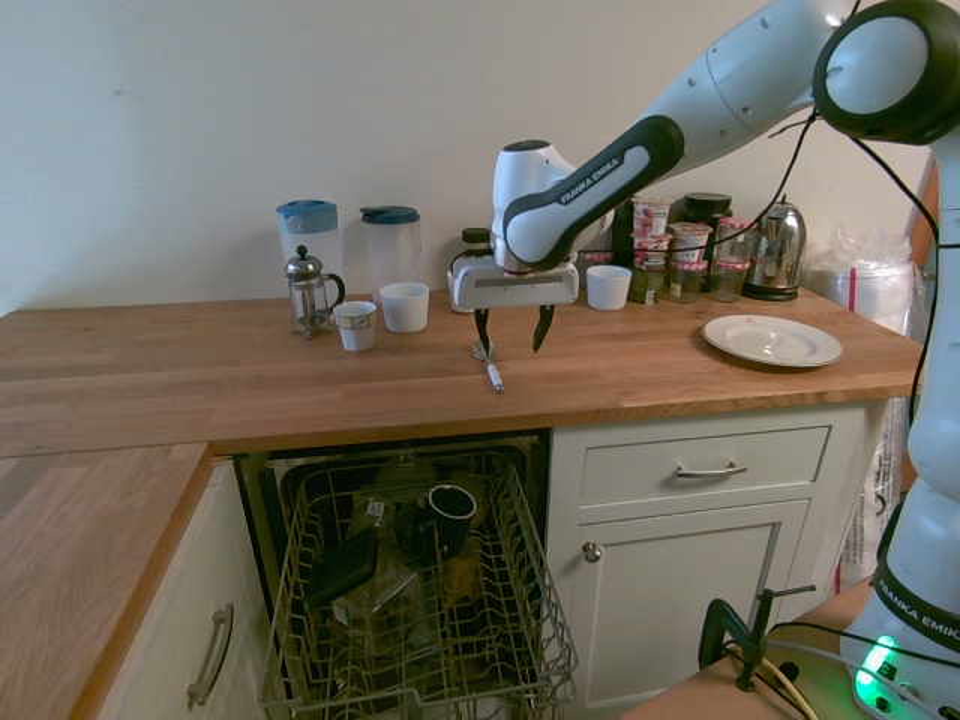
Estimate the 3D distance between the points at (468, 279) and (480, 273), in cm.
2.1
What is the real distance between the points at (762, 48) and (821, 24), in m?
0.050
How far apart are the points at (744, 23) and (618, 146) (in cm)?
16.1
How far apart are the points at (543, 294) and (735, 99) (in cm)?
42.6
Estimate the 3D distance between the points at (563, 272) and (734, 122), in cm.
36.3
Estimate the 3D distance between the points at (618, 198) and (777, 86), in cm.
18.5
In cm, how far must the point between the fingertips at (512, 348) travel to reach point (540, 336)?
5.5
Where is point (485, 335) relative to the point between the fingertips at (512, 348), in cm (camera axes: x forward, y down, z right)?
-3.7, -2.2, -4.7
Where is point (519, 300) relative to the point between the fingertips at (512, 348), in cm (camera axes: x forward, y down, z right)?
-7.6, -7.6, 0.8
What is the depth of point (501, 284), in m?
0.950
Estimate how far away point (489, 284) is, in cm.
94.7
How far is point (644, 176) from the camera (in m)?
0.661
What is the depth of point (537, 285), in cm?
95.7
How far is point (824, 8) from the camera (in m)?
0.555
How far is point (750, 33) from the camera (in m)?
0.581
